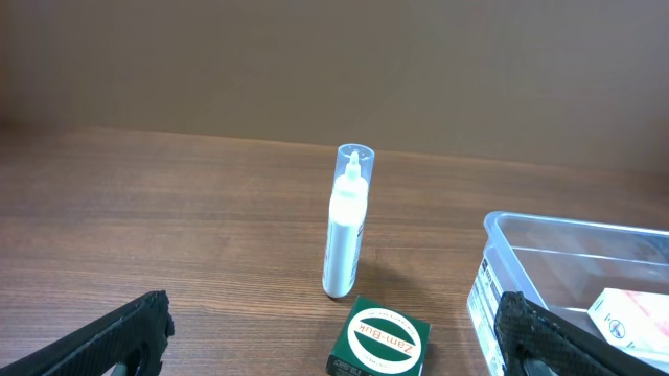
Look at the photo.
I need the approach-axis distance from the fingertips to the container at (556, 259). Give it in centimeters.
about 17.8 cm
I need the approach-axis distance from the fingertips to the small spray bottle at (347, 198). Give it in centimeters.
about 17.0 cm
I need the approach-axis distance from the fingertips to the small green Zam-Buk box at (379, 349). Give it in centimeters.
about 10.2 cm
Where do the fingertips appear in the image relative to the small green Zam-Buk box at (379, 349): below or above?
above
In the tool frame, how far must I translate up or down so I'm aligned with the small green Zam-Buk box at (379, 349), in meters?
down: 0.144 m
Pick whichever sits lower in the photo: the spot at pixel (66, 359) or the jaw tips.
the spot at pixel (66, 359)
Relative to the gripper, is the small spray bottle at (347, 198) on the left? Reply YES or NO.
NO
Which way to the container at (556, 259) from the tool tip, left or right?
right
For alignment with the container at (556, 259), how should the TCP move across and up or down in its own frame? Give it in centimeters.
right: 20.3 cm, then down: 12.1 cm
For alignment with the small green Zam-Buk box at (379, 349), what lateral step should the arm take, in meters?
right: 0.034 m
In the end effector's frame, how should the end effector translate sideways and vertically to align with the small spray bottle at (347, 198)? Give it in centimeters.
right: 1.0 cm, then down: 5.5 cm
